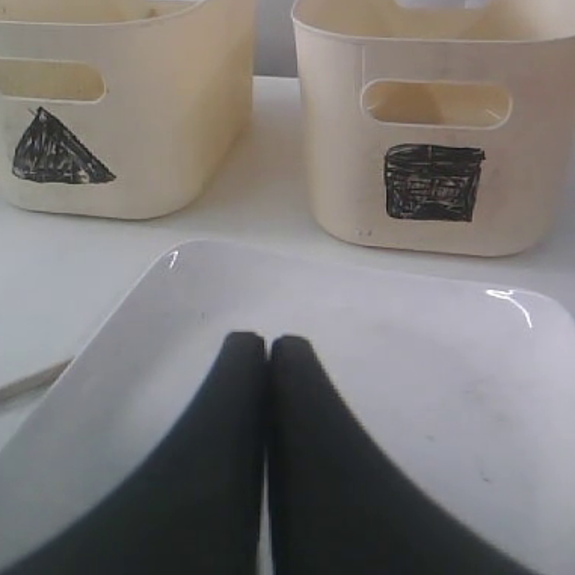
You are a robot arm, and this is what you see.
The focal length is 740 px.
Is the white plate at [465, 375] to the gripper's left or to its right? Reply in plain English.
Going by the photo, right.
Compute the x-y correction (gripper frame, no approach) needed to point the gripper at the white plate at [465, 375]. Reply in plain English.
It's 9.9 centimeters to the right and 14.1 centimeters down.
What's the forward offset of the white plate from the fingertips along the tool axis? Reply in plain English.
Approx. 20.7 centimeters.
